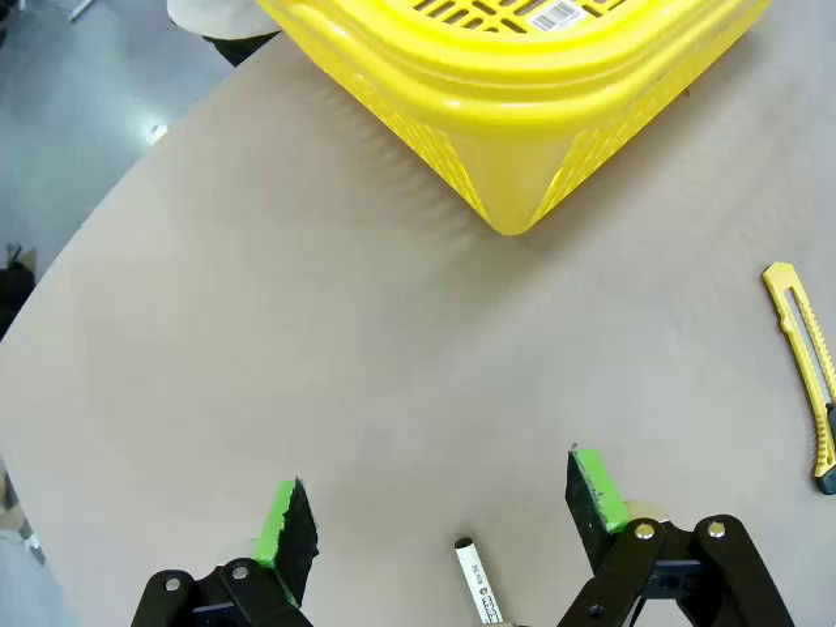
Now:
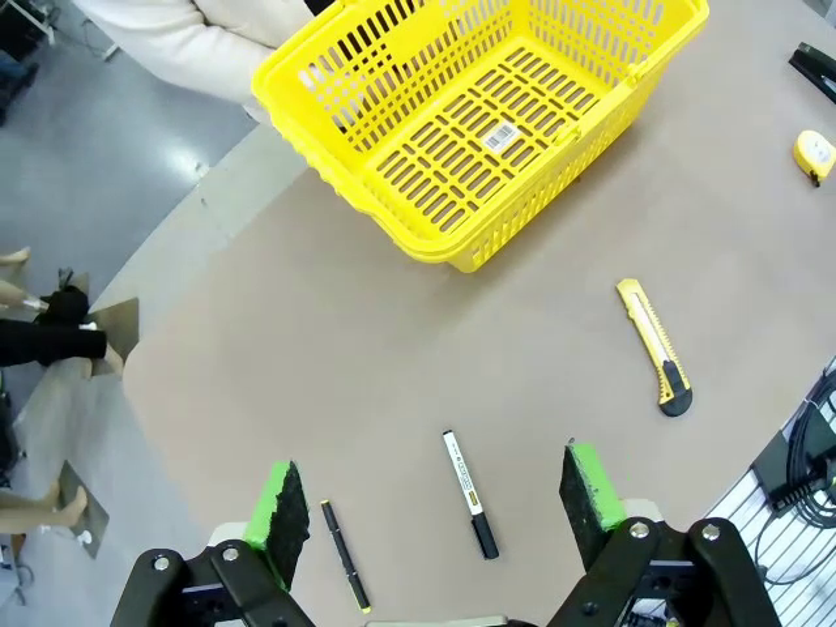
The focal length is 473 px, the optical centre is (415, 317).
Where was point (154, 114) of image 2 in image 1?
[117, 75]
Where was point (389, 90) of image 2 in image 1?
out of view
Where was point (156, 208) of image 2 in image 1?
[109, 176]
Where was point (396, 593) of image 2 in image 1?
out of view
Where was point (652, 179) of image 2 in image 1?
[787, 111]
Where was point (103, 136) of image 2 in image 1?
[64, 100]
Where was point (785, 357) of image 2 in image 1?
out of view
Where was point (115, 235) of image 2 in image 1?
[66, 207]
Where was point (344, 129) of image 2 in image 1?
out of view
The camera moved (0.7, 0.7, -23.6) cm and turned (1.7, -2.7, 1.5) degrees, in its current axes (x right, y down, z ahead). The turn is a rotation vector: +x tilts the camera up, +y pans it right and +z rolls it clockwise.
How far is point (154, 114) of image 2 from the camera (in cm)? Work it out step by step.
Match in image 1: (117, 75)
Lens distortion: too large to triangulate
Depth by eye ≈ 195.7 cm
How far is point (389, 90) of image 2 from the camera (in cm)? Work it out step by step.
Match in image 1: out of view, so can't triangulate
Depth by eye ≈ 47.4 cm
